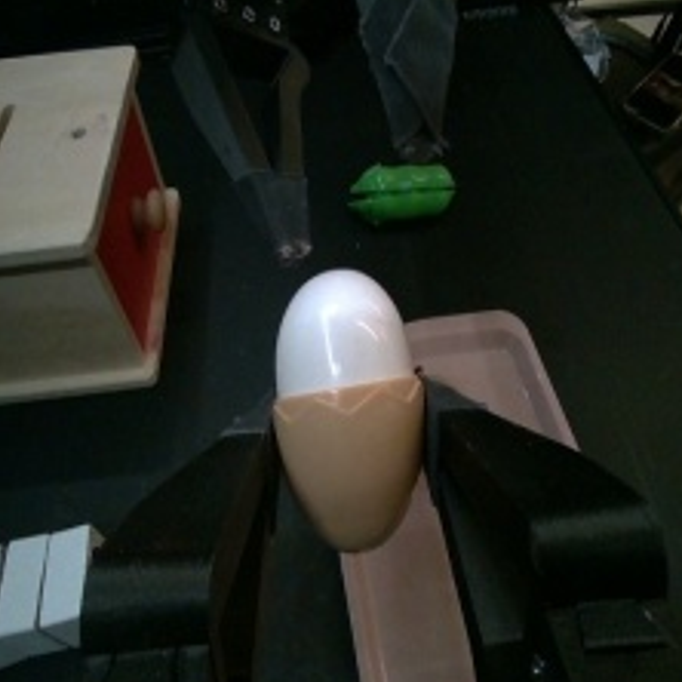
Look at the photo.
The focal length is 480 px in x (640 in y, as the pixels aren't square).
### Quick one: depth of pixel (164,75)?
21.1 inches

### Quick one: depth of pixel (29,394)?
13.9 inches

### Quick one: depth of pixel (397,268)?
15.8 inches

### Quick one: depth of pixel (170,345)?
14.7 inches

